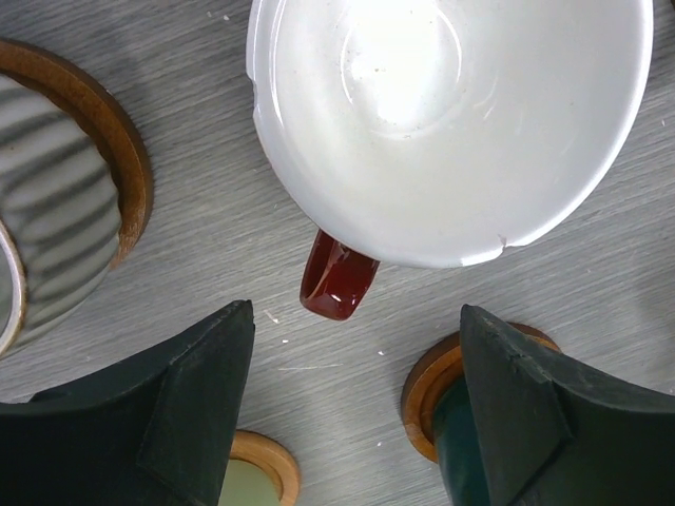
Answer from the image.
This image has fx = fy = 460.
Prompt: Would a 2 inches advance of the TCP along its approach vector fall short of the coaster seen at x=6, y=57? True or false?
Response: true

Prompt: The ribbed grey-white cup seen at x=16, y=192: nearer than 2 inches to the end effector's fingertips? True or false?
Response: false

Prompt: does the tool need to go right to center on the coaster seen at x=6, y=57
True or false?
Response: false

